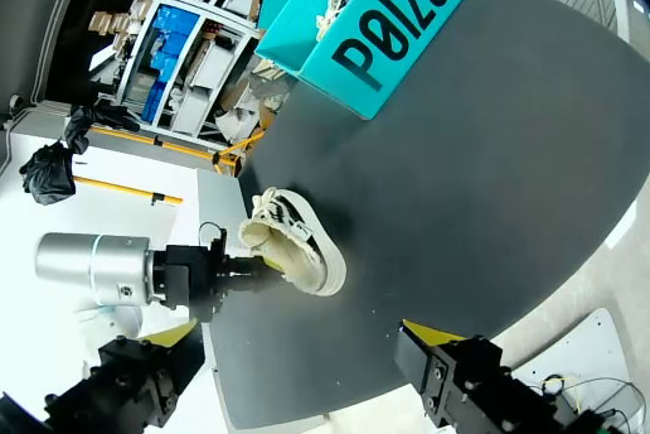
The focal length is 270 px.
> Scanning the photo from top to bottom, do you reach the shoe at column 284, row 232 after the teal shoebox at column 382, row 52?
Yes
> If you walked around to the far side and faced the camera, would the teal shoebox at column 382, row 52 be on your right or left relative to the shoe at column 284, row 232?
Left
